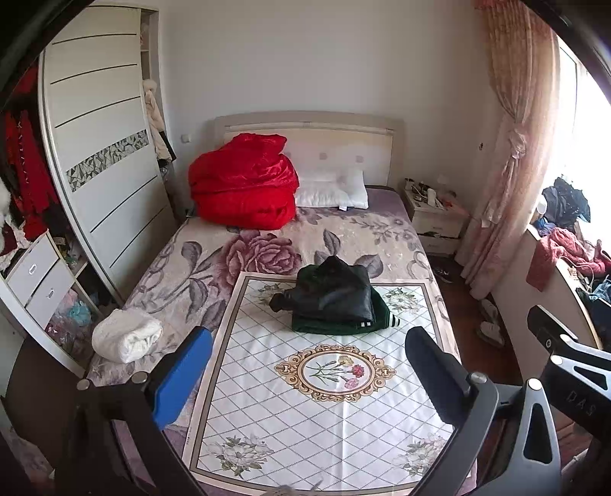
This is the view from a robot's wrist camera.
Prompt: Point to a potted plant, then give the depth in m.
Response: No potted plant in view.

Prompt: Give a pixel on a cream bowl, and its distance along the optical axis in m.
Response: Not in this picture.

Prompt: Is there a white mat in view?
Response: Yes.

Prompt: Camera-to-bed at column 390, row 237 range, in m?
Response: 1.194

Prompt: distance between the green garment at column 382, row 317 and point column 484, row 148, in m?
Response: 1.516

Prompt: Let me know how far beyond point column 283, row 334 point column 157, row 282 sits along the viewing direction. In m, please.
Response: 0.173

